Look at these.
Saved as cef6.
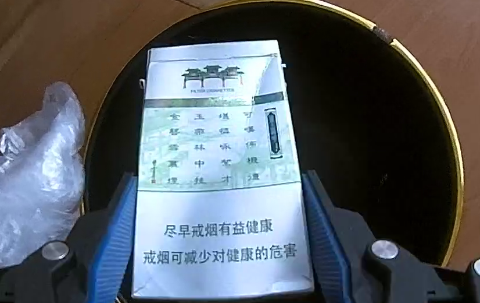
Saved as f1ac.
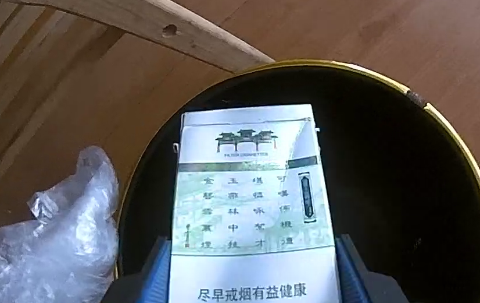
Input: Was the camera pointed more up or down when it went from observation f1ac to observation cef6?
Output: down
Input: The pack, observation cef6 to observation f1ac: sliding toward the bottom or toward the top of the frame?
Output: toward the bottom
